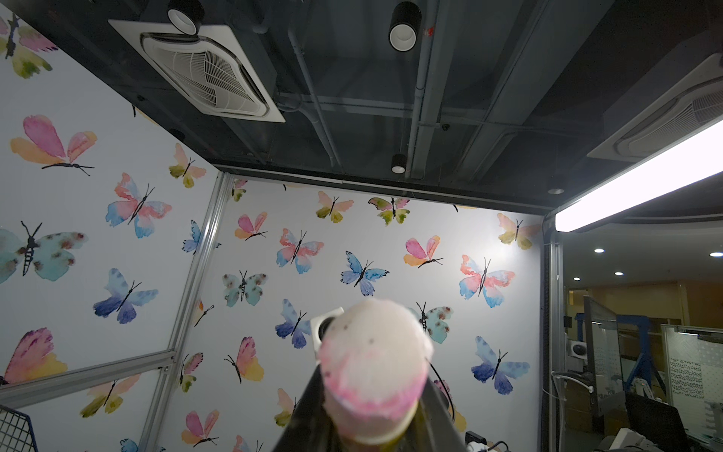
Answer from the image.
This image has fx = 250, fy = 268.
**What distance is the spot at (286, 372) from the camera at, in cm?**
From where the picture was taken, the spot at (286, 372) is about 71.6 cm away.

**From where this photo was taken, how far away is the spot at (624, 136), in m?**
Along the camera's viewing axis, the spot at (624, 136) is 2.197 m out.

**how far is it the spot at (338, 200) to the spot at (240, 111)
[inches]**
The segment joining the spot at (338, 200) and the spot at (240, 111) has a length of 80.4 in.

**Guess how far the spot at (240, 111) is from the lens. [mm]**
Seen from the camera, the spot at (240, 111) lies at a depth of 2303 mm.

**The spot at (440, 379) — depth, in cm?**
Looking through the camera, the spot at (440, 379) is about 67.6 cm away.

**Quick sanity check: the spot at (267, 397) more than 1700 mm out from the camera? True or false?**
False

